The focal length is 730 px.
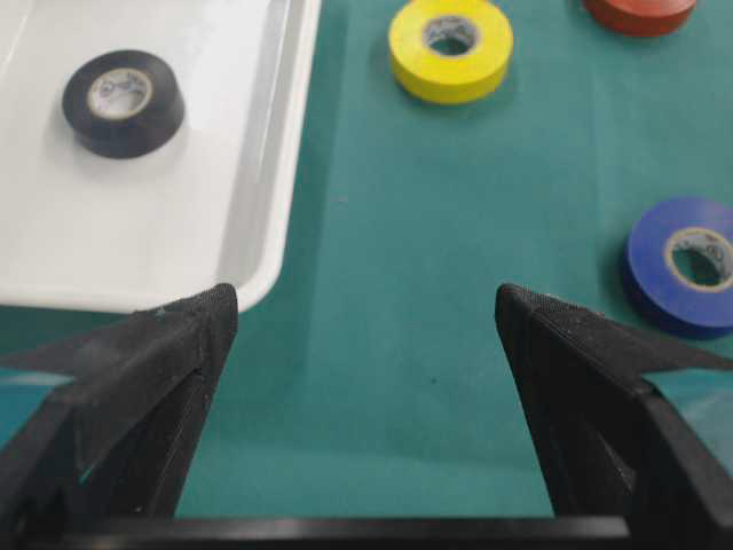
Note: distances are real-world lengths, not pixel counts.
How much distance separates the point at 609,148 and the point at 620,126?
1.8cm

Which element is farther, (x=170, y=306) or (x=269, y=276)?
(x=269, y=276)

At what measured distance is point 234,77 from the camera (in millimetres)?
455

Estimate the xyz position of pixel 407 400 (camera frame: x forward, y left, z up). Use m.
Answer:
(0.364, -0.026, -0.066)

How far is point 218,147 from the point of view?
0.43m

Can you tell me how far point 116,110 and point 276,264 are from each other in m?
0.16

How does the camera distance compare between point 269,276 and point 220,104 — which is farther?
point 220,104

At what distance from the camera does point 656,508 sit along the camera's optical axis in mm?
93

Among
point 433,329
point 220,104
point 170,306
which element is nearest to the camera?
point 170,306

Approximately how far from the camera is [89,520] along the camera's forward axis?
0.308 ft

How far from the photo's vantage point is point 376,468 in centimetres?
35.0

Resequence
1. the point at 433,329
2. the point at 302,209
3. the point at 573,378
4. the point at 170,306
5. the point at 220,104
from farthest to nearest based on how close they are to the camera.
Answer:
the point at 220,104, the point at 302,209, the point at 433,329, the point at 170,306, the point at 573,378

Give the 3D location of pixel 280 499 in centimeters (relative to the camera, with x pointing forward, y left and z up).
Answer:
(34.4, 3.6, -10.9)

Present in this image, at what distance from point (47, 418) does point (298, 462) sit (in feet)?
0.89

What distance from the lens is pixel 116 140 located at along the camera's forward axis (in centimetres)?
41.2

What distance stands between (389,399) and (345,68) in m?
0.21

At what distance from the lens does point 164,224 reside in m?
0.41

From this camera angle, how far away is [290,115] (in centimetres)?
39.4

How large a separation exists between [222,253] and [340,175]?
0.08 meters

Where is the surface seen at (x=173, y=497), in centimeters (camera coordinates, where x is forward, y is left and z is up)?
(12.9, 3.2, -4.1)

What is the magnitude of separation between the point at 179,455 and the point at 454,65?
352 millimetres

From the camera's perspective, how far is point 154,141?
424mm

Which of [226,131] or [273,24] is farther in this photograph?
[273,24]
